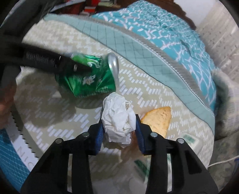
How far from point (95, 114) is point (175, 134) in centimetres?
14.5

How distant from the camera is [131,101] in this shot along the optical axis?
14.3cm

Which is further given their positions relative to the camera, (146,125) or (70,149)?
(146,125)

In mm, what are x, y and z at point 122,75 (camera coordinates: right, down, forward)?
(6, -38, 164)

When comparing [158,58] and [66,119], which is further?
[158,58]

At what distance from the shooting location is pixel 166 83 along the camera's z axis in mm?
190

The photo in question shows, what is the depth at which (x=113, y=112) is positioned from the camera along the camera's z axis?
0.10 meters

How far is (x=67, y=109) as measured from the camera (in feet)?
0.36

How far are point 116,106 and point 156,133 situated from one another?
0.180 feet

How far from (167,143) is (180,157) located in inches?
0.92

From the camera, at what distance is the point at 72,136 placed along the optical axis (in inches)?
3.78

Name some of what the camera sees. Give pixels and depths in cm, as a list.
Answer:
- bed (45, 116): 9.5 cm

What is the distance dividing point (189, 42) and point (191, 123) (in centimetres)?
89.8

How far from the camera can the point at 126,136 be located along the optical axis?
92 mm

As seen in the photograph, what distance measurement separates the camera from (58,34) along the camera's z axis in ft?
0.58

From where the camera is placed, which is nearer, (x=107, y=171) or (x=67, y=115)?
(x=107, y=171)

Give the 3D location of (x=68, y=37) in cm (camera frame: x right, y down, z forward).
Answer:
(-13.6, -16.0, 18.3)

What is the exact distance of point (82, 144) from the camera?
2.52 inches
